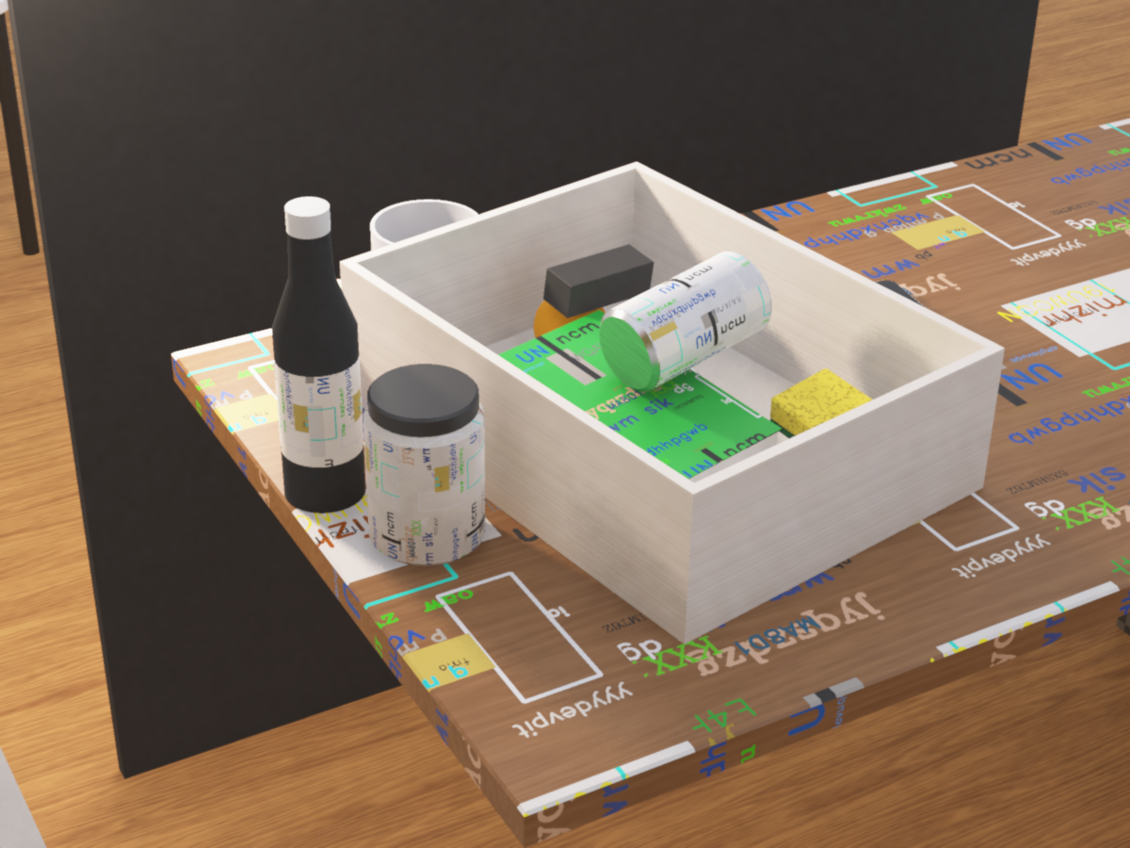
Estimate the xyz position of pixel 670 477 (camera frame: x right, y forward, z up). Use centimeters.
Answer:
(6.7, 122.9, -3.4)

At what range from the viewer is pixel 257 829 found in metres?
2.168

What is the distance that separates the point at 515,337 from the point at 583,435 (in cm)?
33.9

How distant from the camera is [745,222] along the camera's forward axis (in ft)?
5.054

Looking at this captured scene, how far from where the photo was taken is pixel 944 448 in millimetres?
1380

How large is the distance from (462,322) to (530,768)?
0.498 m

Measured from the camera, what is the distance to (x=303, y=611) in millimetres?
2247

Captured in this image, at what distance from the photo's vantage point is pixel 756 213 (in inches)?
72.08

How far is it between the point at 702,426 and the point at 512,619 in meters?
0.215

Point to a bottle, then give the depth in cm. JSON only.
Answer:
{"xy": [317, 371], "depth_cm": 133.8}

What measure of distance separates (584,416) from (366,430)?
149mm

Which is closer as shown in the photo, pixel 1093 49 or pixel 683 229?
pixel 683 229

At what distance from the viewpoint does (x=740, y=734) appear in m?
1.206

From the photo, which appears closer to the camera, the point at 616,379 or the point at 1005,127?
the point at 616,379

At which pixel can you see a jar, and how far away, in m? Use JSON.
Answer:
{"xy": [425, 464], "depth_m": 1.296}

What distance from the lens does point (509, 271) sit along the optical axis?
1583 mm

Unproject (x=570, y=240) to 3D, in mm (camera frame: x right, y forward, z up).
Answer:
(4, 1613, 153)

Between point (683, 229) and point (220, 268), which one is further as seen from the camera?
point (220, 268)

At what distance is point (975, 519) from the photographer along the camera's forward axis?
1405mm
